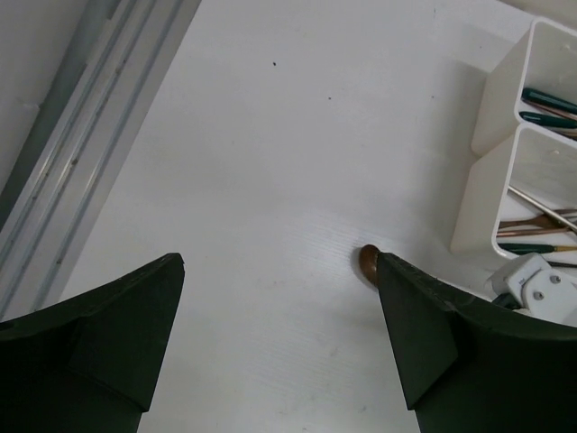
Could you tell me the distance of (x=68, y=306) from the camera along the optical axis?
0.292 feet

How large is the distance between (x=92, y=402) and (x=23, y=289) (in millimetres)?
362

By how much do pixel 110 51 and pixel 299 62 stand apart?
0.762ft

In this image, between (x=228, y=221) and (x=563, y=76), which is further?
(x=563, y=76)

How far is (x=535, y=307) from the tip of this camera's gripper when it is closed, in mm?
187

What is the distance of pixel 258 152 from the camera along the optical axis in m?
0.407

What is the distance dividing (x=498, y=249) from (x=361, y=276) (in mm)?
137

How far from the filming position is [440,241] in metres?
0.417

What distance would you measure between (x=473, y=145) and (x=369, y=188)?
0.146 m

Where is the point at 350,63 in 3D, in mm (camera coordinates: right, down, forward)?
(76, -202, 450)

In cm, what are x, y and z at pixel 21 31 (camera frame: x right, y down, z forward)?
(-28.5, -20.1, 37.0)

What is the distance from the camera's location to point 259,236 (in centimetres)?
38.7

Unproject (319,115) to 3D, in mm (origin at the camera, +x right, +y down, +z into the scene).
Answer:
(35, -129, 429)

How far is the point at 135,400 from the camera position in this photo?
0.104m

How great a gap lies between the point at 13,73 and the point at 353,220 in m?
0.405

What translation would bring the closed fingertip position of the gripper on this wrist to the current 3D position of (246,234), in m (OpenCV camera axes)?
(-0.043, -0.002, 0.236)

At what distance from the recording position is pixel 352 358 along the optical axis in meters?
0.374

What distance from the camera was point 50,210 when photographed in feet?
1.255

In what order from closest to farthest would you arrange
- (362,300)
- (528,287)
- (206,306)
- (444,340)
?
1. (444,340)
2. (528,287)
3. (206,306)
4. (362,300)

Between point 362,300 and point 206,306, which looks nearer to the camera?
point 206,306

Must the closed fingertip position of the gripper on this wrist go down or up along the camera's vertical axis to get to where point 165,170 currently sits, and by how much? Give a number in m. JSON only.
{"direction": "up", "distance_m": 0.072}

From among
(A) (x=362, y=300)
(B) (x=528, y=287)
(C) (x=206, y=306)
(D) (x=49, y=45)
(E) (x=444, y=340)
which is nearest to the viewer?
(E) (x=444, y=340)

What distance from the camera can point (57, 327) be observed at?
7.2 cm

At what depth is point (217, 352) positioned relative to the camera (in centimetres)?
35.6

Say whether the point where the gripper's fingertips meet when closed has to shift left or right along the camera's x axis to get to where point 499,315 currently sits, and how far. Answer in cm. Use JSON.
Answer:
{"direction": "right", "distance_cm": 5.3}

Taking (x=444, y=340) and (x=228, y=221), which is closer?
(x=444, y=340)

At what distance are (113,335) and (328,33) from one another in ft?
1.523
